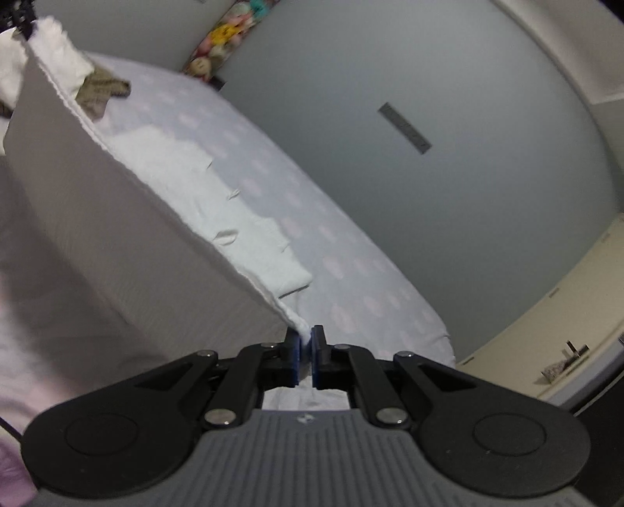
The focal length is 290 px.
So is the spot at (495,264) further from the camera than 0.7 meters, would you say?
yep

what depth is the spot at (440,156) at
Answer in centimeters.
It's about 160 centimeters away.

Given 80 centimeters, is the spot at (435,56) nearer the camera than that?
nope

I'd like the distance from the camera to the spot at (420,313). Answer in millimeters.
1097 millimeters from the camera.

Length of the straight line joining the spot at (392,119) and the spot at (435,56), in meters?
About 0.56 meters, straight-line.

